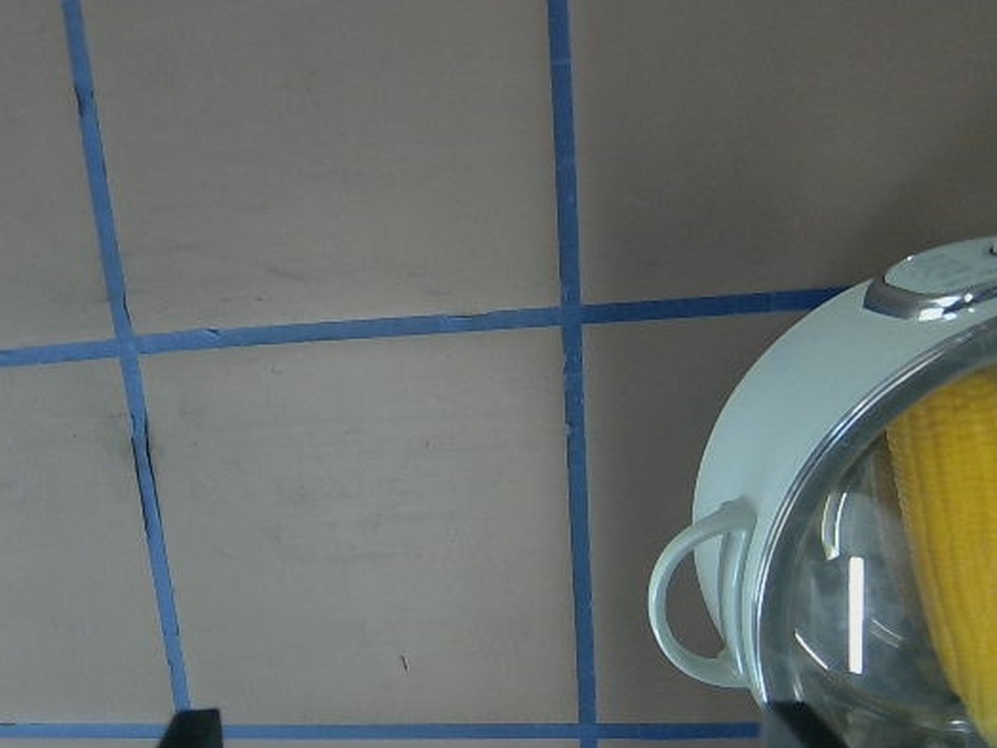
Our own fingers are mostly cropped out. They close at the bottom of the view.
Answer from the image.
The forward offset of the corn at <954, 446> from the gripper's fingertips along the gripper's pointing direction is 19.4 centimeters.
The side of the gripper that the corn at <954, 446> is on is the right.
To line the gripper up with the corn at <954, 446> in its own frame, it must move 2.3 centimeters up.
